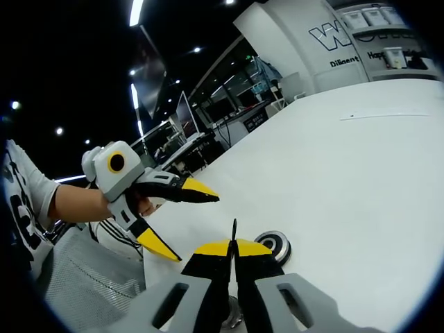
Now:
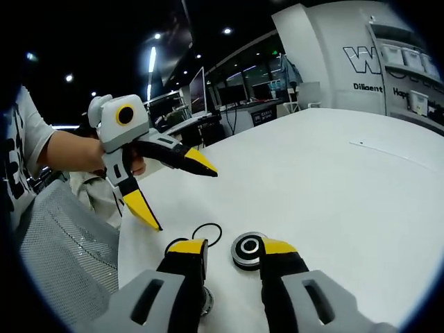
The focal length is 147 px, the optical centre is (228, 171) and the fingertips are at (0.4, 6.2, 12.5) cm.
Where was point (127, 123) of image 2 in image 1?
[120, 169]
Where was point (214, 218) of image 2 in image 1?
[226, 233]
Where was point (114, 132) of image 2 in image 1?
[111, 181]
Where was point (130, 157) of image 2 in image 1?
[134, 199]
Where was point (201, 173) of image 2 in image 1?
[203, 201]
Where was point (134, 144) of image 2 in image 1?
[135, 187]
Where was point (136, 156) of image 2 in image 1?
[140, 198]
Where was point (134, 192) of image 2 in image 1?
[146, 231]
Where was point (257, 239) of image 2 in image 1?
[273, 238]
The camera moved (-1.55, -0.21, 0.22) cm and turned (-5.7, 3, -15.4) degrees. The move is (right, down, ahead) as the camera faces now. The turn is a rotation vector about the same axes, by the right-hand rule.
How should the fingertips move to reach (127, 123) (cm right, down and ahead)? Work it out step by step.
Same point in image 1: (120, 169)
Lens distortion: too large to triangulate
Estimated depth ≈ 15.1 cm
Right of the camera ≈ -13.1 cm
Down from the camera ≈ -6.3 cm
From the fingertips = (right, down, depth) - fingertips = (-13.1, -6.3, 15.1) - (0.4, 6.2, 12.5) = (-13.5, -12.5, 2.6) cm
If I closed now, would that point be between the fingertips? no
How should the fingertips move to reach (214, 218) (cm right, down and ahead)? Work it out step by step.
Same point in image 1: (226, 233)
Lens distortion: small
With the camera's turn undone = (226, 233) rotated by (5.7, -3, 15.4) degrees = (205, 213)
Parallax in x = 205 - 214 = -9 px, too small to triangulate
Estimated depth ≈ 21.4 cm
Right of the camera ≈ -2.2 cm
Down from the camera ≈ 7.1 cm
From the fingertips = (right, down, depth) - fingertips = (-2.2, 7.1, 21.4) - (0.4, 6.2, 12.5) = (-2.6, 0.9, 8.9) cm
If I closed now, would that point be between the fingertips? no
